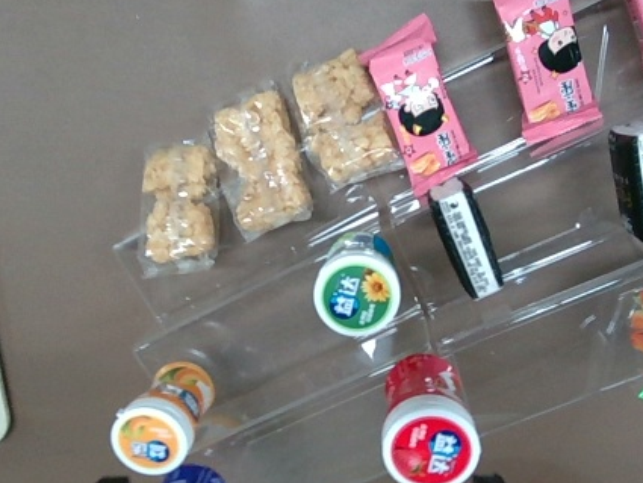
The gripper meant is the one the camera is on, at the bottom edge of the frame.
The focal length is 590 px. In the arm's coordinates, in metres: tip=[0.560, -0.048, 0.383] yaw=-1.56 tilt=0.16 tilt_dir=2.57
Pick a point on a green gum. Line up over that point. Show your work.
Green gum: pixel (357, 291)
Spot straight below the gripper: (360, 274)
Offset right in the picture: about -0.002 m
Offset up in the picture: about -0.011 m
Picture right, in the arm's axes = (cos(yaw), sin(yaw)) = (cos(-1.56), sin(-1.56)) = (0.011, -1.000)
Picture up, in the arm's axes = (-sin(yaw), cos(yaw)) = (1.000, 0.011)
Move = offset right * picture right + offset up * picture up = -0.002 * (0.011, -1.000) + (-0.011) * (1.000, 0.011) = (-0.011, 0.002) m
Target = tip + move = (0.560, -0.048) + (-0.011, 0.002) = (0.549, -0.046) m
Length of the move = sqrt((-0.011)^2 + 0.002^2) = 0.011 m
Already lined up (within 0.02 m)? 0.011 < 0.02, so yes
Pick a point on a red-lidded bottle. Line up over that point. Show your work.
Red-lidded bottle: pixel (428, 436)
Spot straight below the gripper: (360, 274)
Offset right in the picture: about 0.041 m
Offset up in the picture: about -0.077 m
Picture right, in the arm's axes = (cos(yaw), sin(yaw)) = (cos(-1.56), sin(-1.56)) = (0.011, -1.000)
Picture up, in the arm's axes = (-sin(yaw), cos(yaw)) = (1.000, 0.011)
Move = offset right * picture right + offset up * picture up = 0.041 * (0.011, -1.000) + (-0.077) * (1.000, 0.011) = (-0.077, -0.042) m
Target = tip + move = (0.560, -0.048) + (-0.077, -0.042) = (0.483, -0.090) m
Length of the move = sqrt((-0.077)^2 + (-0.042)^2) = 0.088 m
Already lined up (within 0.02 m)? 0.088 >= 0.02, so no
